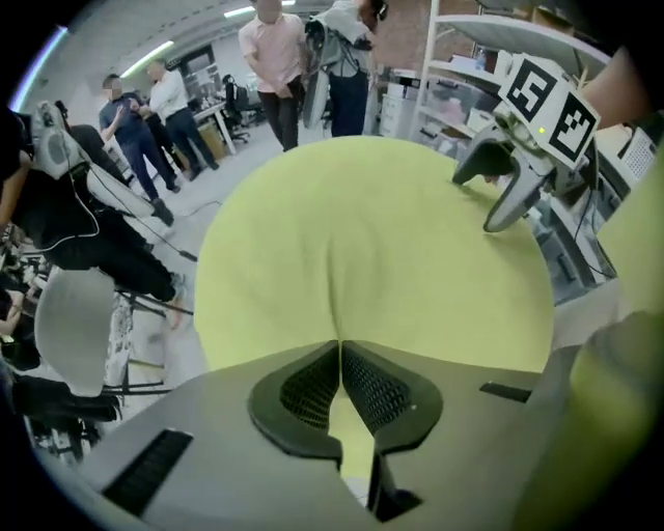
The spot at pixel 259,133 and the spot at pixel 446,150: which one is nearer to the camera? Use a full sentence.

Of the spot at pixel 259,133 and the spot at pixel 446,150, the camera is closer to the spot at pixel 446,150.

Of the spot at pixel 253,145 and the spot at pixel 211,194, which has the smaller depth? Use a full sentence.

Of the spot at pixel 253,145 and the spot at pixel 211,194, the shallower in depth is the spot at pixel 211,194.

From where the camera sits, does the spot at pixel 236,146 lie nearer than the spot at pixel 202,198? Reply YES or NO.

NO.

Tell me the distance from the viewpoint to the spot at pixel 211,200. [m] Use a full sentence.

The camera is separated from the spot at pixel 211,200 by 1.24m.

